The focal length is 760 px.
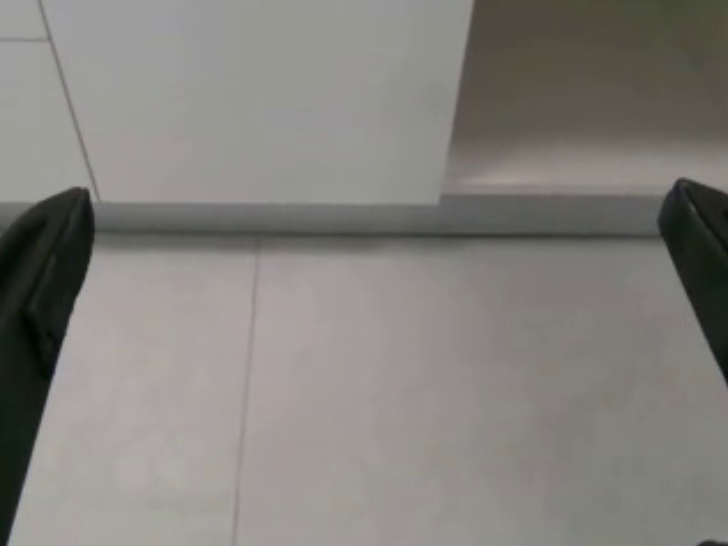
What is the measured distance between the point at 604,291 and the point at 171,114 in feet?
1.747

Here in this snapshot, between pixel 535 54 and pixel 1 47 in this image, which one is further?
pixel 535 54

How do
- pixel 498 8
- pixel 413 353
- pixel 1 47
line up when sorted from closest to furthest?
pixel 1 47 < pixel 413 353 < pixel 498 8

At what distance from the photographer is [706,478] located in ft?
2.536

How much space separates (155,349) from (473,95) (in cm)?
48.8

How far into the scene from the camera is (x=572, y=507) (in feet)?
2.446

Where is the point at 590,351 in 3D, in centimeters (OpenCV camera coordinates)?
(25.0, 8.8, 85.7)

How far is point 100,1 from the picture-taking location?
0.652 meters

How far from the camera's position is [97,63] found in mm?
701

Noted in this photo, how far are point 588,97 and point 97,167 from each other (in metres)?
0.590

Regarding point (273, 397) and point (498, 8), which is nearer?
point (273, 397)

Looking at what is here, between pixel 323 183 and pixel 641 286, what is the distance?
401 mm

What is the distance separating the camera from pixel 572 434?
79.5 cm

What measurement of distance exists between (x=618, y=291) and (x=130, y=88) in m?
0.592

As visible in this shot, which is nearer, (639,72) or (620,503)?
(620,503)

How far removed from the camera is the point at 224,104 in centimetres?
73.8

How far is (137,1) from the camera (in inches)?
25.71

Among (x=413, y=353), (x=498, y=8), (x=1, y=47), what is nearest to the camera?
(x=1, y=47)

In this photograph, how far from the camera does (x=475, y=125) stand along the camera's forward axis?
0.915m

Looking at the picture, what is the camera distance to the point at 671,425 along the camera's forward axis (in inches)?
31.77

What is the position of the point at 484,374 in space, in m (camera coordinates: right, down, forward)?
(0.130, 0.111, 0.833)

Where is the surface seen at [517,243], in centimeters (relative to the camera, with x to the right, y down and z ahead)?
(18.8, -3.6, 94.9)

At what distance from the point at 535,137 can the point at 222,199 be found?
374 millimetres
